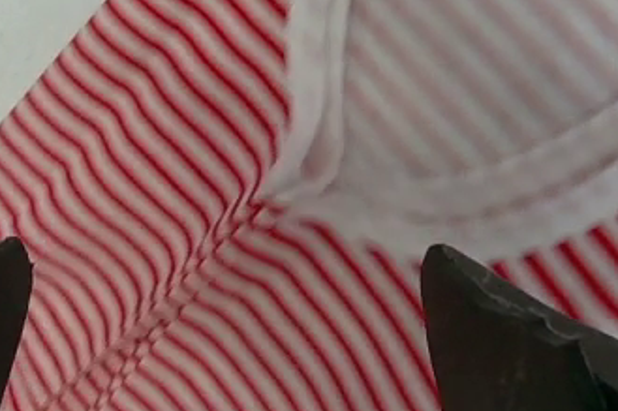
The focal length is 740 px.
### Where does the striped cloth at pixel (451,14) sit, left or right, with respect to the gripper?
right

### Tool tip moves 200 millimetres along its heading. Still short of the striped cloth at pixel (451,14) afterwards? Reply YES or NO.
NO

